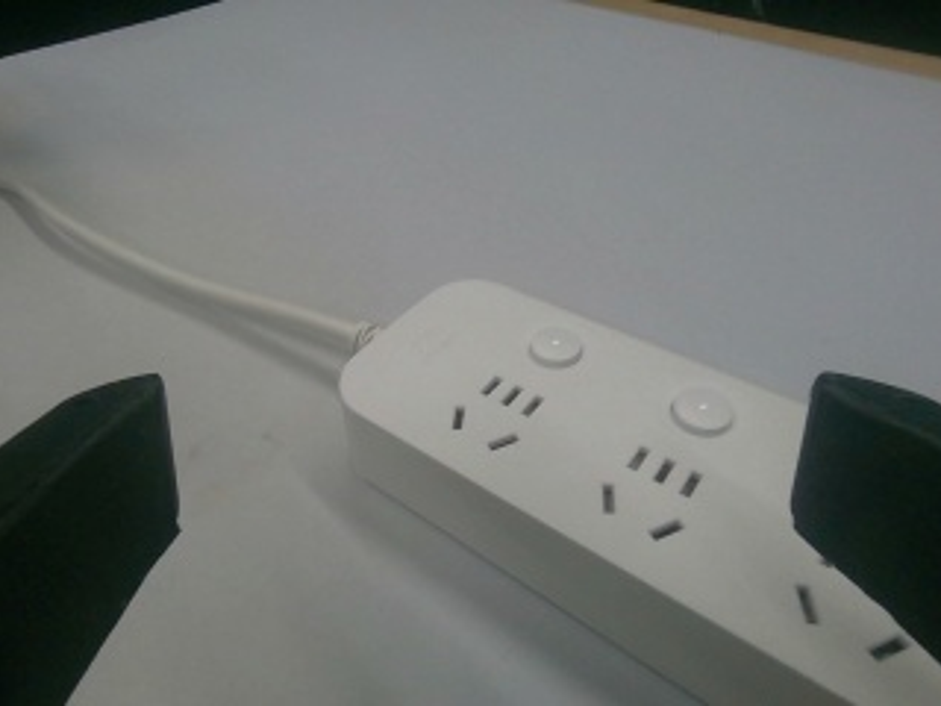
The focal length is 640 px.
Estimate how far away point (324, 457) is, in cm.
19.4
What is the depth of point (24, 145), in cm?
38.3
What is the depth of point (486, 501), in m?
0.148
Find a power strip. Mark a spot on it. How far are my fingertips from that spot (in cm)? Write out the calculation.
Where the fingertips would meet: at (464, 390), depth ≈ 11.2 cm
Power strip: at (595, 457), depth ≈ 14.9 cm
Ahead = object depth − fingertip depth = 14.9 − 11.2 = 3.7 cm
Right of the fingertips ≈ 3.4 cm
Down from the fingertips ≈ 1.8 cm
Distance = √(ahead² + right² + down²) = √(3.7² + 3.4² + 1.8²) = 5.3 cm
